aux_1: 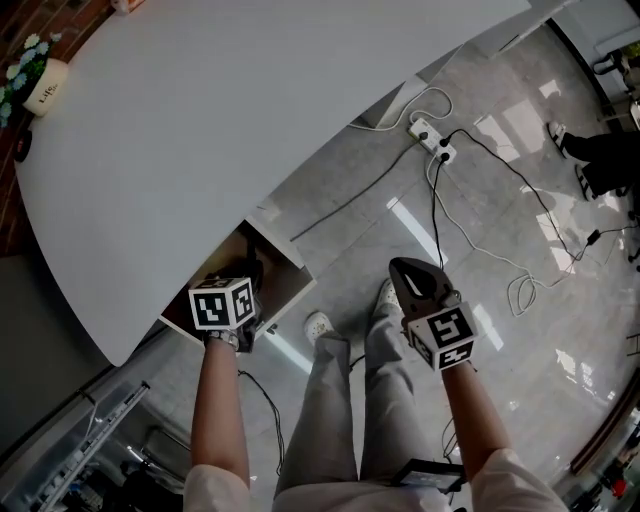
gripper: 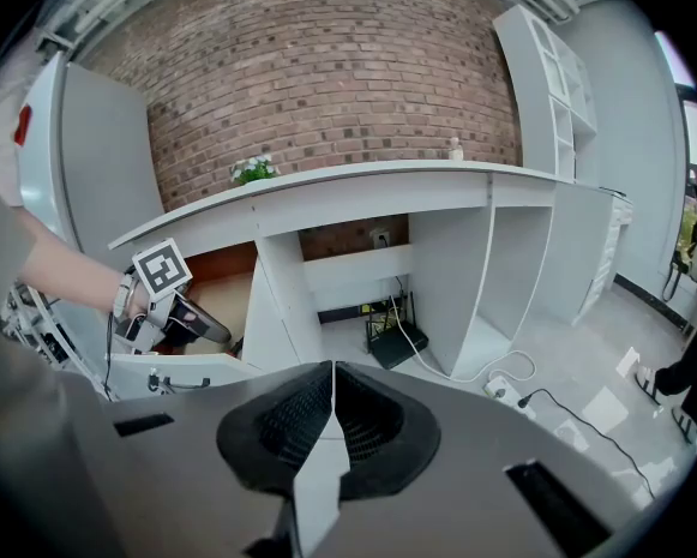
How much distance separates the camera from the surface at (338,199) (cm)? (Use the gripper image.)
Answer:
about 30.9 centimeters
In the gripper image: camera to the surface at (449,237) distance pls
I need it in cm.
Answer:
about 52.9 centimeters
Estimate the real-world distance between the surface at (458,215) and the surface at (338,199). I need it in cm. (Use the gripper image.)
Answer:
about 36.5 centimeters
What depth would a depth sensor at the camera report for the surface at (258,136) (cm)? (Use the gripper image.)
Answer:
about 62.6 centimeters
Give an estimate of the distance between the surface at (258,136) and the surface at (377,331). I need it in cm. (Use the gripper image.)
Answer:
about 109.3 centimeters
